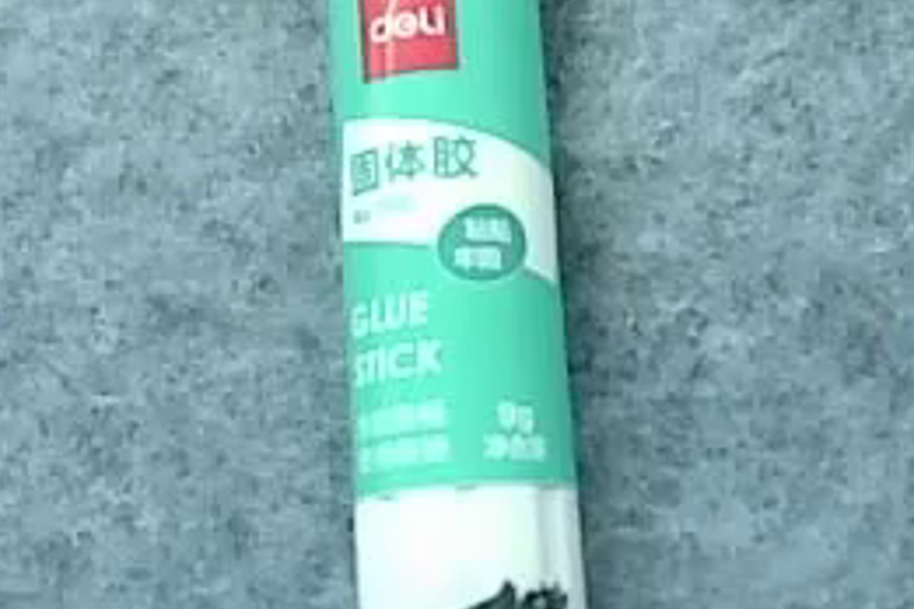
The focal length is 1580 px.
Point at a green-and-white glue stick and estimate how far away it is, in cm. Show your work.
Pixel: (464, 411)
Edge pixels: (339, 185), (549, 170)
Apparent span = sqrt((549 - 339)^2 + (185 - 170)^2) = 211 px
Physical span: about 1.8 cm
Distance = focal length * physical span / apparent span = 1580 * 1.8 / 211 = 13.5 cm
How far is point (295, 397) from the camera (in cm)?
15.6
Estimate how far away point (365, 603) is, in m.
0.135
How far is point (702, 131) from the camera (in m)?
0.149
